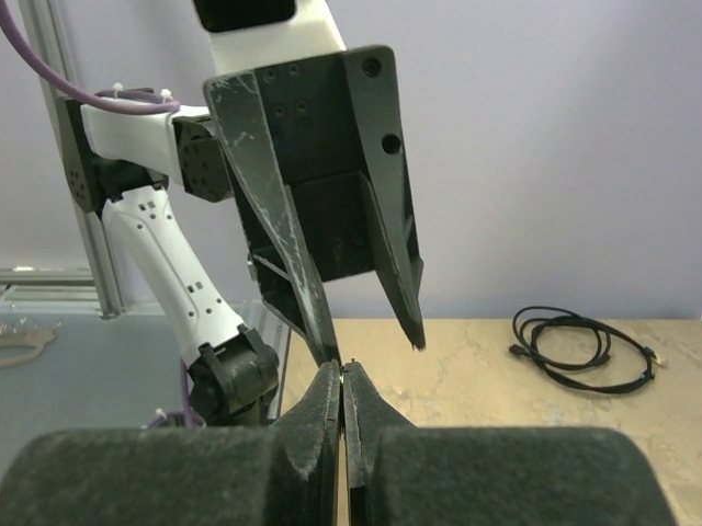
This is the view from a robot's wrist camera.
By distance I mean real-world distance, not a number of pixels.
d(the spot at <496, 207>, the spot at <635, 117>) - 23.1 centimetres
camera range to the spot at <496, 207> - 74.9 centimetres
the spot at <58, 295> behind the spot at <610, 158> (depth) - 12.0 centimetres
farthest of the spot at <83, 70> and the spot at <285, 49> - The spot at <83, 70>
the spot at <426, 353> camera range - 72.9 centimetres
